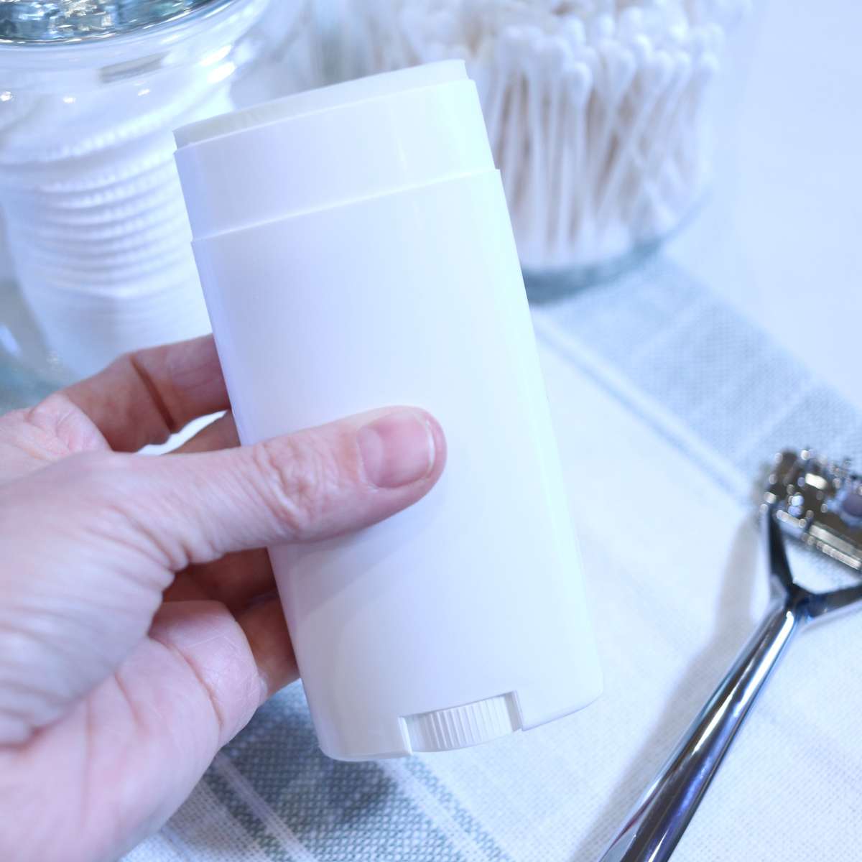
Query: Is it the case that pixel (x=539, y=482) lies farther from the camera than pixel (x=857, y=413)? Reply YES or NO.
Result: NO
Query: The white plastic tube is how far from the camera?
Result: 25.2 cm
Query: what depth is pixel (x=561, y=567) at
Result: 26.3 cm
Query: What is the distance between the camera and pixel (x=114, y=740)?
Result: 25.6 cm
Query: how far apart the white plastic tube located at (x=383, y=325) and pixel (x=561, y=567)
Result: 5.6 cm
